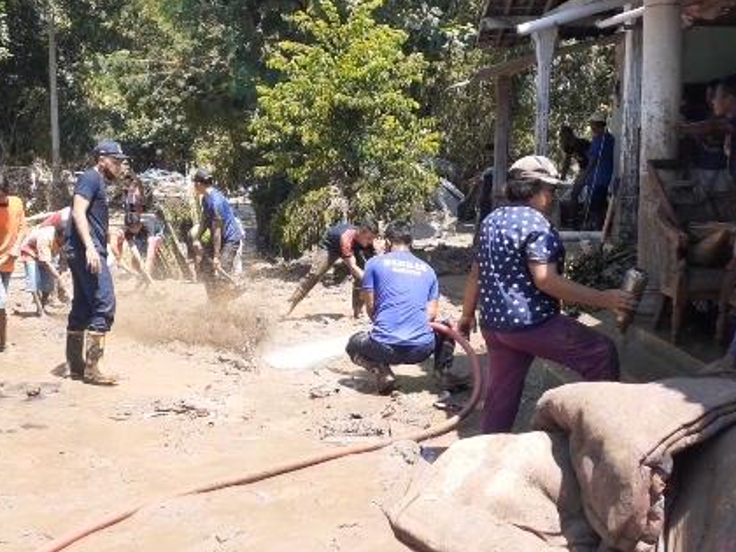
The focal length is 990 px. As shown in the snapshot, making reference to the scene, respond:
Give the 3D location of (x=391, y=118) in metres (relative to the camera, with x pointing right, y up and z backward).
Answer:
(0.30, 2.07, -13.08)

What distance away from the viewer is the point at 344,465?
5.28 m

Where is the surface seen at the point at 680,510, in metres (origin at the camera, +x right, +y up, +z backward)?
(1.01, -0.76, -3.32)

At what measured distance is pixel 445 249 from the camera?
52.3ft

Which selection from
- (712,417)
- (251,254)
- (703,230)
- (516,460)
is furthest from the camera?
(251,254)

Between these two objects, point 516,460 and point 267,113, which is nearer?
point 516,460

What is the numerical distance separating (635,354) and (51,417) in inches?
150

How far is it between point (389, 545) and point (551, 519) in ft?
2.39

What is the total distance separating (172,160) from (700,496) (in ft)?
105

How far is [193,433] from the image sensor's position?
6071 mm

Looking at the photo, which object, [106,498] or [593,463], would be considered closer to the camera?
[593,463]

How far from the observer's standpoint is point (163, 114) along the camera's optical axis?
76.7 ft

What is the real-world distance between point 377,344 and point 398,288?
41 centimetres

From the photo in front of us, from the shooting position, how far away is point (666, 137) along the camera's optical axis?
26.6 feet

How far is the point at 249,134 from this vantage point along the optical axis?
16711mm

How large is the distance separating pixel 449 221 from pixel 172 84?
21.4ft

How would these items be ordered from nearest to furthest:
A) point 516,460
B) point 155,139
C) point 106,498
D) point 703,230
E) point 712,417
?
point 712,417, point 516,460, point 106,498, point 703,230, point 155,139

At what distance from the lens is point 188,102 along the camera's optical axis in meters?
18.4

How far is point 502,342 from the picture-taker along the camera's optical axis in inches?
192

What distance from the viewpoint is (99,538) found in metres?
4.29

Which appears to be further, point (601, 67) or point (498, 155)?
point (601, 67)

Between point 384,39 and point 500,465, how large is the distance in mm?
9777

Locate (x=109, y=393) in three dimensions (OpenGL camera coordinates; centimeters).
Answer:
(-188, -85, -704)
